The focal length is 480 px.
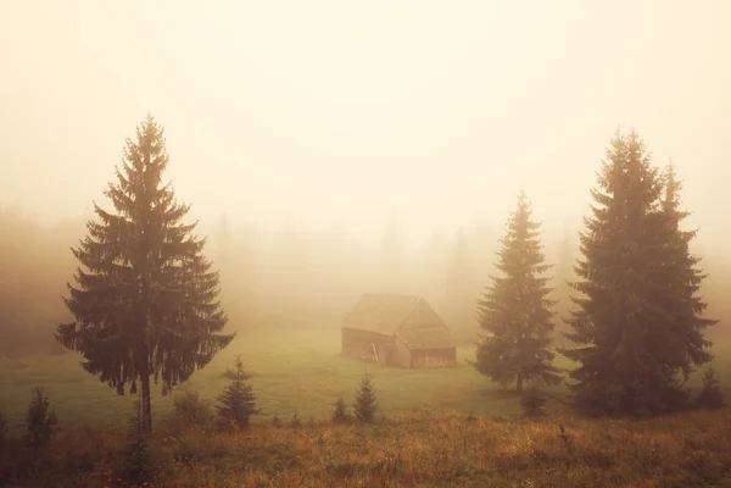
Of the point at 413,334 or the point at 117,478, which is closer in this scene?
the point at 117,478

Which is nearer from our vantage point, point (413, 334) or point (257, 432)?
point (257, 432)

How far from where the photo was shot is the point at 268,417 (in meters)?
27.0

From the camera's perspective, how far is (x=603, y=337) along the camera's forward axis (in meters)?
22.4

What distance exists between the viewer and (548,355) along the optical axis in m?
32.6

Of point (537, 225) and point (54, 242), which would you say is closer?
point (537, 225)

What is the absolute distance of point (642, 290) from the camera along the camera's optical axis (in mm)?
21938

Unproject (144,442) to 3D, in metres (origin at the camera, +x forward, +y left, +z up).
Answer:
(13.35, 6.14, -5.50)

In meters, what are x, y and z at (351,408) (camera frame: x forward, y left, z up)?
(29.69, 0.87, -10.12)

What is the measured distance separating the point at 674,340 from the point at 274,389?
85.8ft

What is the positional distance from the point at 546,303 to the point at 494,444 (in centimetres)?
1982

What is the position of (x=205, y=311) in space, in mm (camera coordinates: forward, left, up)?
(21625, 7208, -3042)

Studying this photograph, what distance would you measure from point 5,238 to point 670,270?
3013 inches

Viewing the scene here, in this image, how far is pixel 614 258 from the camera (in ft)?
73.5

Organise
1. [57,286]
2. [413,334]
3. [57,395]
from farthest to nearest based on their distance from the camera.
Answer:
[57,286] > [413,334] > [57,395]

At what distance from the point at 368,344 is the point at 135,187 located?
39168mm

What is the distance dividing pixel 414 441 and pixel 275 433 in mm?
5628

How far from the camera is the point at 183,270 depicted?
837 inches

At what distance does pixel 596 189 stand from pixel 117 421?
1078 inches

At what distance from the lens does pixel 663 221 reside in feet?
72.7

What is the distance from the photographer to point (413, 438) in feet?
58.7

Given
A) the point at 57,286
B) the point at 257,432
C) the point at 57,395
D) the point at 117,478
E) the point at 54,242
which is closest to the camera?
the point at 117,478

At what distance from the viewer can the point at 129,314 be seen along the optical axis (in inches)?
785
